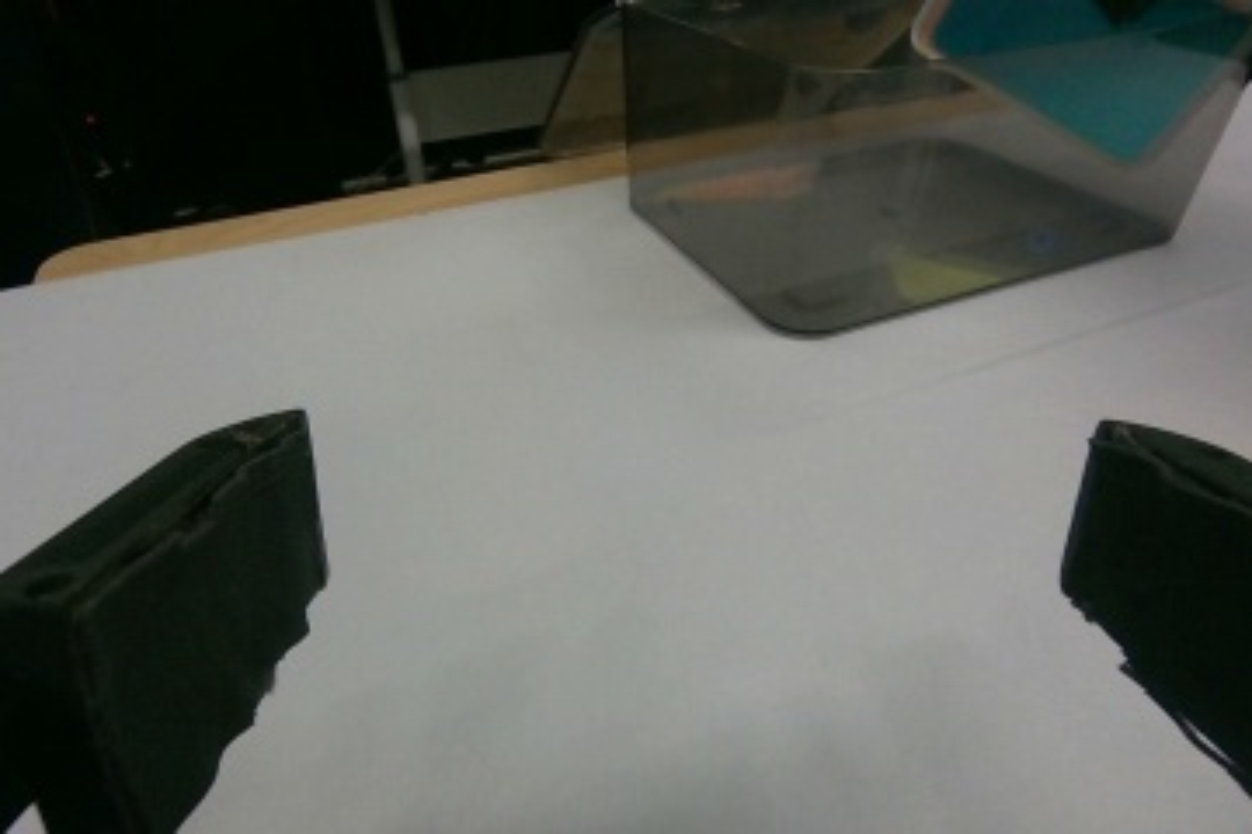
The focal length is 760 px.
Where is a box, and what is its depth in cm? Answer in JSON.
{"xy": [902, 154], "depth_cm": 26.1}
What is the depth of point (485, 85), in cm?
168.4
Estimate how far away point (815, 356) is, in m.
0.288
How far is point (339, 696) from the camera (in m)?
0.180
